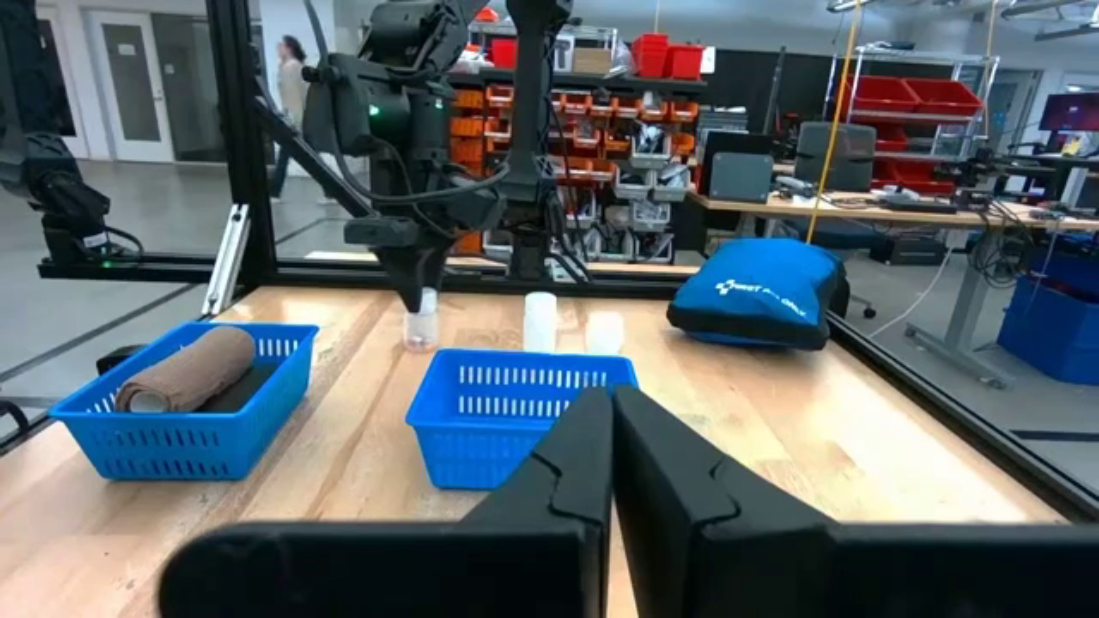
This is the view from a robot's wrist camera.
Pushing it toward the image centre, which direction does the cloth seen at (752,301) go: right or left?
left
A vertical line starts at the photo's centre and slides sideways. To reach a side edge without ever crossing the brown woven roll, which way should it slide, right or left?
right
